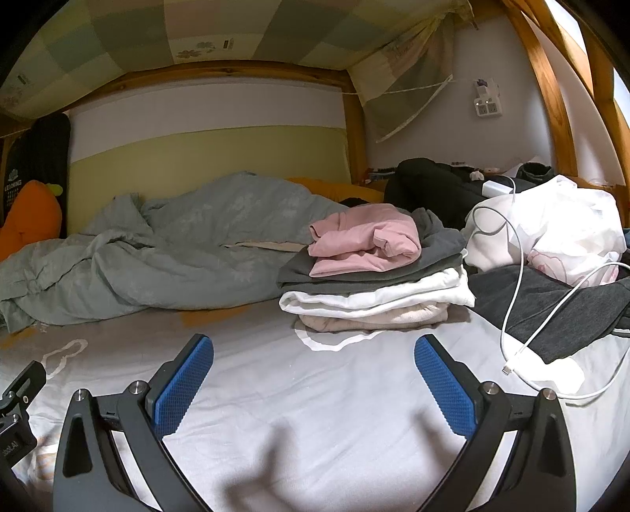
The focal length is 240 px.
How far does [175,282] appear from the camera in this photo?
1.336 feet

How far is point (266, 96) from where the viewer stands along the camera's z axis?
0.94 meters

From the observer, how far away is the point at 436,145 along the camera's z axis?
759 millimetres

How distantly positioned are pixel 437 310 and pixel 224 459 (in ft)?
0.86

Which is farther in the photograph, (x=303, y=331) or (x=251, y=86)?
(x=251, y=86)

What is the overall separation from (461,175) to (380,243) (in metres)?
0.52

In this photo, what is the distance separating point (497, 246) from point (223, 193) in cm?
75.4

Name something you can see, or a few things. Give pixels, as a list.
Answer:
- dark cloth (551, 299)
- white bag (559, 225)

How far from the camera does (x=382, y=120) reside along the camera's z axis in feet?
2.97

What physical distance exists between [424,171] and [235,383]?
63.1 cm

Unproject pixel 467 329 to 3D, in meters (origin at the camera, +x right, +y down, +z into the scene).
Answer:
(0.186, 0.077, 0.243)

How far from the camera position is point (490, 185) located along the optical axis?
380 millimetres

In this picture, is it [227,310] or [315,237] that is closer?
[315,237]

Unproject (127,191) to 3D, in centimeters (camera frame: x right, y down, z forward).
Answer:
(-78.2, -31.2, 75.7)

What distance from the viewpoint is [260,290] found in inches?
17.35

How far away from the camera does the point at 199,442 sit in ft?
0.47

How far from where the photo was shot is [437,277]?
249 mm

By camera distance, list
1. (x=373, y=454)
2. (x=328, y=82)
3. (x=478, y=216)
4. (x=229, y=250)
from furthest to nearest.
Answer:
(x=328, y=82) > (x=229, y=250) > (x=478, y=216) > (x=373, y=454)
